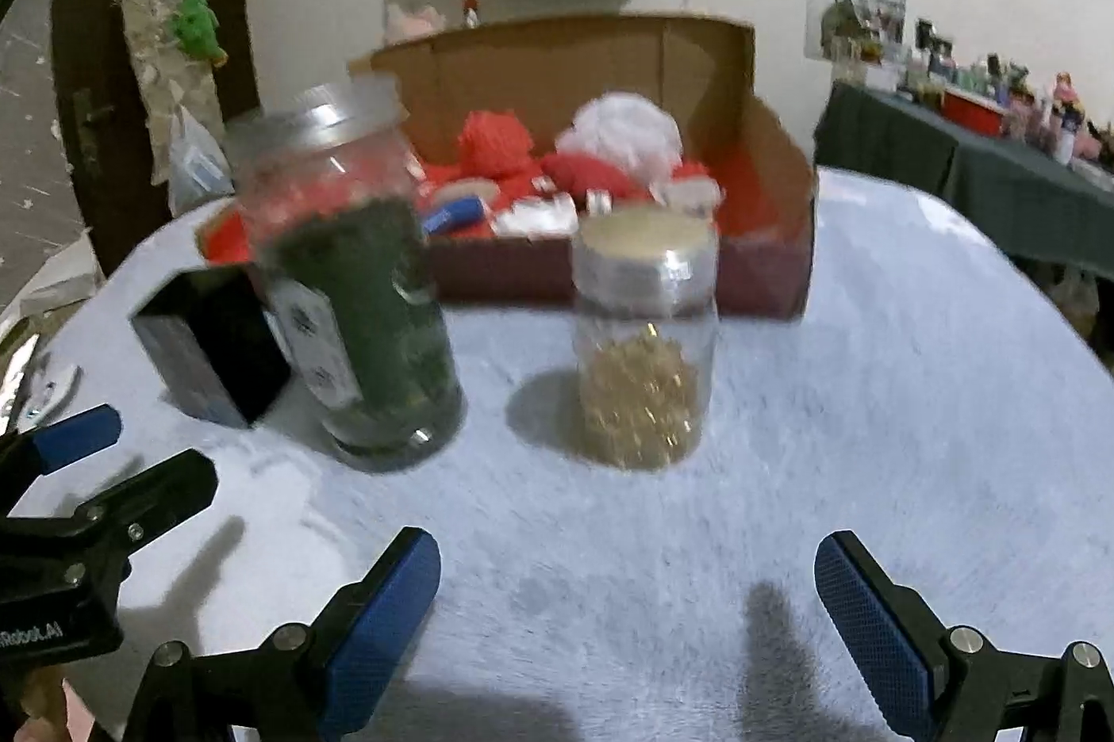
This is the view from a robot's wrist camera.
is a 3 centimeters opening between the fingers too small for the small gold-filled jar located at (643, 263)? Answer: yes
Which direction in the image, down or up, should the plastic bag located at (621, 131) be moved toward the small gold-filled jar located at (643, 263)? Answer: down
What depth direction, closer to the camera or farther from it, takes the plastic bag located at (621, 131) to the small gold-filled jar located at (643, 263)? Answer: closer
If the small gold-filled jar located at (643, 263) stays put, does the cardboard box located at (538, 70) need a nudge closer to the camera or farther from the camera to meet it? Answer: closer
